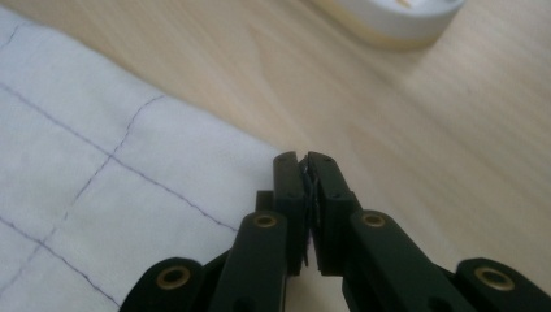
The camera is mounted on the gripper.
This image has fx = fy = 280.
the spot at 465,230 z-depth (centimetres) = 12.5
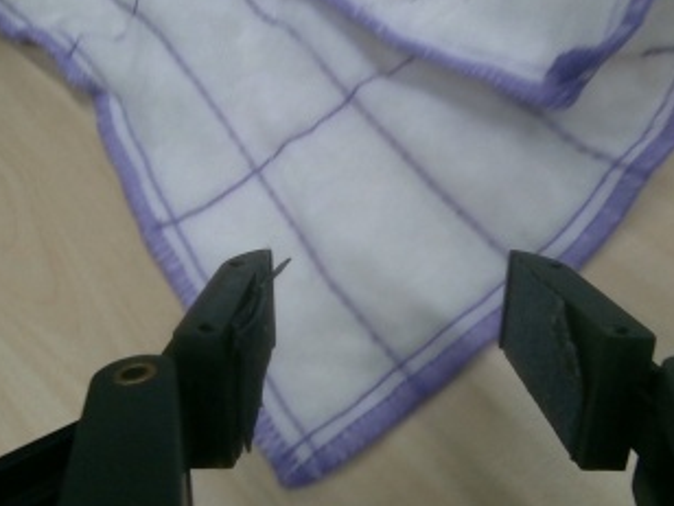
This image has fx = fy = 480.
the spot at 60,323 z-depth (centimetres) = 15.3
